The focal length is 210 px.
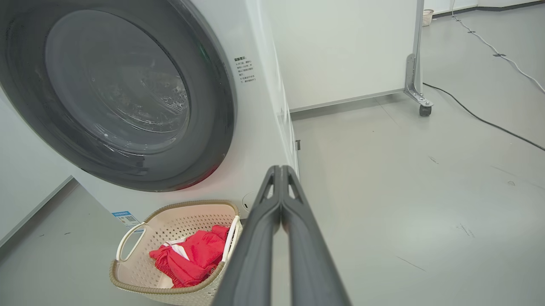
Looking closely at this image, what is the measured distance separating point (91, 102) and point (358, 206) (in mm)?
740

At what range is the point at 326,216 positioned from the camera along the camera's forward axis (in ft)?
2.041

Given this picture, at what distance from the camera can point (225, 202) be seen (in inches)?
21.94

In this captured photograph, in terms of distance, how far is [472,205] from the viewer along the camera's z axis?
525 mm

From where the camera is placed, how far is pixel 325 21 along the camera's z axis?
817 mm

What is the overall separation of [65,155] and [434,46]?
7.522 feet

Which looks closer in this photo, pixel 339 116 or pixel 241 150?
pixel 241 150

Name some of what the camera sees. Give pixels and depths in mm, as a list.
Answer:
- basket [140,280]: 516 mm

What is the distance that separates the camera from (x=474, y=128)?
747mm

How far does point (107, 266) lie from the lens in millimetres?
673

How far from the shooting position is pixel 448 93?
0.983 metres

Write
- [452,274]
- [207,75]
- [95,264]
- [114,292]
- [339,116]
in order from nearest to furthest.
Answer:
[207,75] < [452,274] < [114,292] < [95,264] < [339,116]

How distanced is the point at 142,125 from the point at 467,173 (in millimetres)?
920

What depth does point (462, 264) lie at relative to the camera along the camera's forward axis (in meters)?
0.428

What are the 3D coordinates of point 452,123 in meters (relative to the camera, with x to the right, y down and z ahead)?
(0.718, -0.186, 0.805)

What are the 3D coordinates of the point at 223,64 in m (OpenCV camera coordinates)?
(-0.084, -0.178, 0.349)

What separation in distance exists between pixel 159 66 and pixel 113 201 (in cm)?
45.6

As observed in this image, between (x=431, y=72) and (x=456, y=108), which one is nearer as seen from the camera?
(x=456, y=108)
